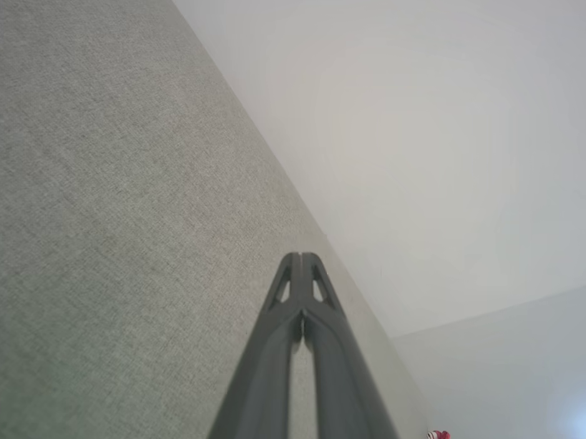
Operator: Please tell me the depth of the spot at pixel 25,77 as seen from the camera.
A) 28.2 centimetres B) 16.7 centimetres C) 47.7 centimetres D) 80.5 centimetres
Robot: B)
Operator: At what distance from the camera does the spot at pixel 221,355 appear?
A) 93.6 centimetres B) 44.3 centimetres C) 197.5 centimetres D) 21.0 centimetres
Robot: D)
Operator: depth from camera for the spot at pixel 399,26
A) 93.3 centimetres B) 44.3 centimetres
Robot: B)
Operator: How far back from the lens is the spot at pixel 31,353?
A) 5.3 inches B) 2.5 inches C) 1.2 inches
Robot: A)
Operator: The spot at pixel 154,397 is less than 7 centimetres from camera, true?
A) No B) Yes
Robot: A)
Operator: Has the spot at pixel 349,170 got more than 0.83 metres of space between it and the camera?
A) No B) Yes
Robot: A)
